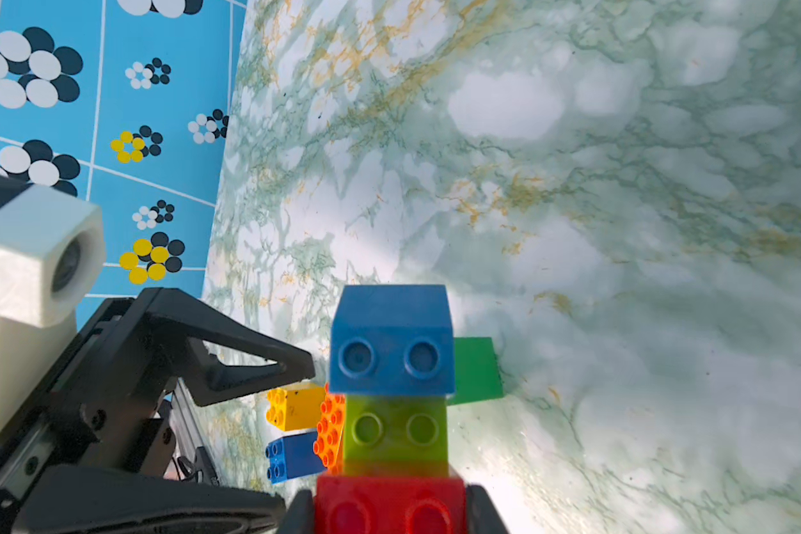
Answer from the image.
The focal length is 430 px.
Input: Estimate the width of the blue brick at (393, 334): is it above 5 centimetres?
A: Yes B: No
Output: B
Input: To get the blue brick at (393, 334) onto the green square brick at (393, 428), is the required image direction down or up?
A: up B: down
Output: B
